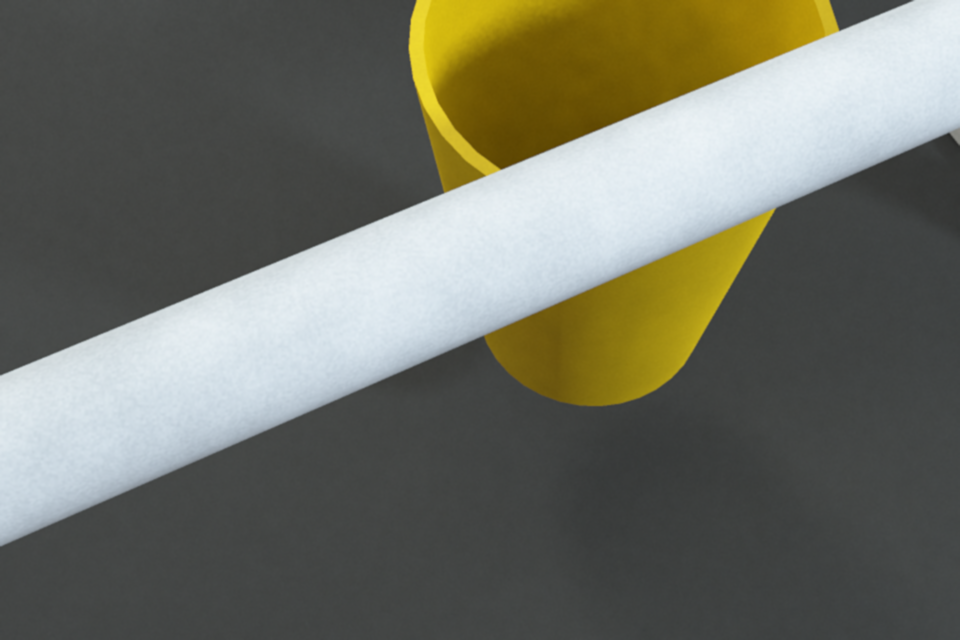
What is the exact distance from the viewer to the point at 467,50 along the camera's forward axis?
0.32 metres

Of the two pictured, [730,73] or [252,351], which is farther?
[730,73]

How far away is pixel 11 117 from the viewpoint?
478 mm

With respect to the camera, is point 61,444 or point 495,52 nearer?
point 61,444

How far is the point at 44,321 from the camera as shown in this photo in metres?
0.44

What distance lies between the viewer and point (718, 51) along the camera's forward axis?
33.4 centimetres

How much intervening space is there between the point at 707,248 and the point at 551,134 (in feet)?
0.31

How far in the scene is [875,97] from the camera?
0.25 meters

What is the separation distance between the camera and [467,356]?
432 mm

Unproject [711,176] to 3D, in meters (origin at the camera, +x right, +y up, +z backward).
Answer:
(0.040, 0.025, -0.240)

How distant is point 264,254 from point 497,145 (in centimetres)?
12.0

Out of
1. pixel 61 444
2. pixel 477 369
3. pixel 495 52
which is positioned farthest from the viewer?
pixel 477 369

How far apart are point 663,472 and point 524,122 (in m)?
0.12

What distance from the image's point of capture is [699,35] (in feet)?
1.10

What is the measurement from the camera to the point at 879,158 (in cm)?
25.6

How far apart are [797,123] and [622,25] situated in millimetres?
107

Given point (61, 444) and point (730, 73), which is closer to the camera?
point (61, 444)

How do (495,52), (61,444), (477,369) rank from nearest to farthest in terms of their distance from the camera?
(61,444)
(495,52)
(477,369)

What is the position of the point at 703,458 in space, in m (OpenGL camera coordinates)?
(0.067, -0.042, -0.416)

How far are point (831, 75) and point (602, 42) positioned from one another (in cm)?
10.8

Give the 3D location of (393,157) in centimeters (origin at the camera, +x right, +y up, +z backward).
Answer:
(-2.9, 5.5, -46.9)

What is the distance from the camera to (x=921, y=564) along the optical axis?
0.40m
